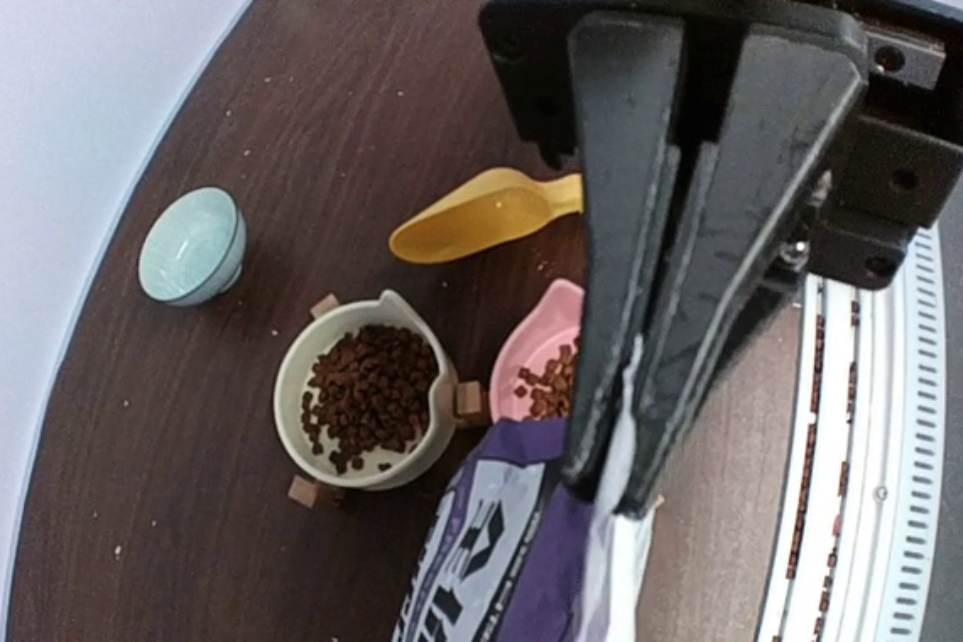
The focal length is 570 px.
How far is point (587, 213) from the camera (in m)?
0.082
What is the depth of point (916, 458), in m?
0.353
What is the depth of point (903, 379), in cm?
36.9
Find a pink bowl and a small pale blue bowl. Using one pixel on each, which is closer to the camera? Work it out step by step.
Pink bowl: pixel (553, 323), depth ~ 37.2 cm
Small pale blue bowl: pixel (196, 244), depth ~ 44.7 cm
Depths: 37.2 < 44.7
Closer: pink bowl
